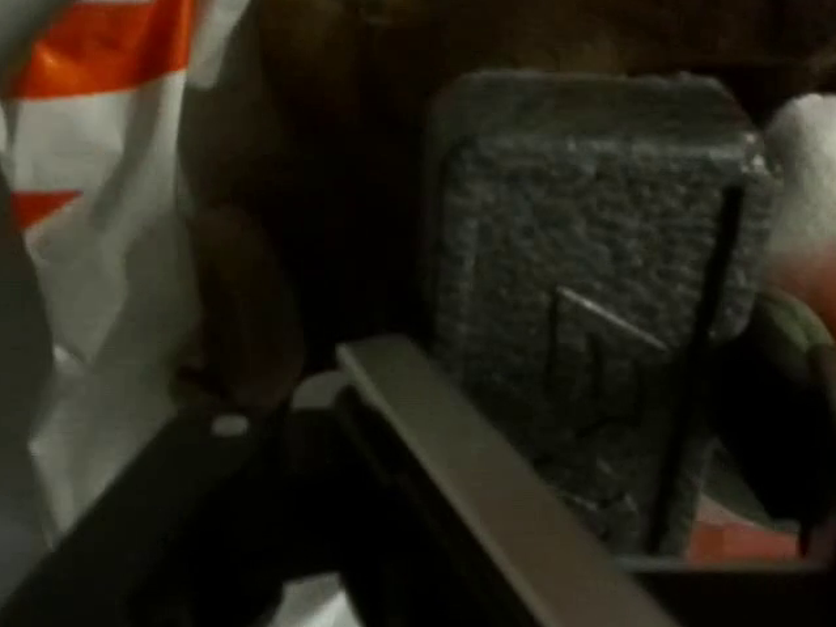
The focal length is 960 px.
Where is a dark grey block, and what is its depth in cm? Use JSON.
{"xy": [571, 181], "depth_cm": 13.3}
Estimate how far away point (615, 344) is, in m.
0.15
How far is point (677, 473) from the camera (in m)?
0.16
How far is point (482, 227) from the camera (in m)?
0.14
